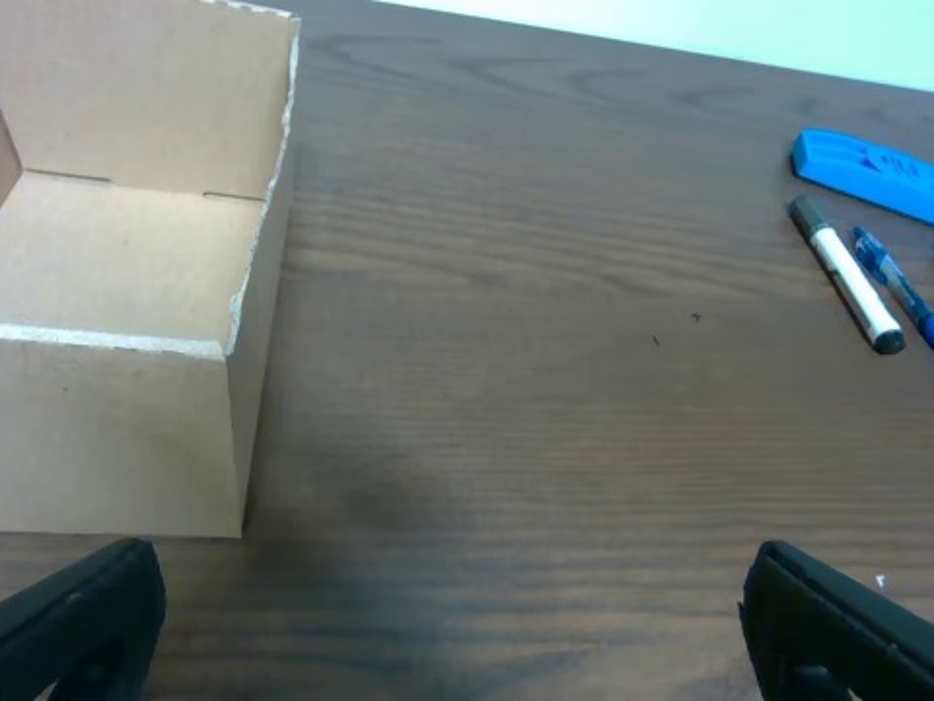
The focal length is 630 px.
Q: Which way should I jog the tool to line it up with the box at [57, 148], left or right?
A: left
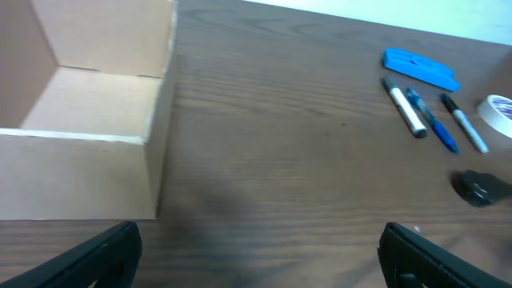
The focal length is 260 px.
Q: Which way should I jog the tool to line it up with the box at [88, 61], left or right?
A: left
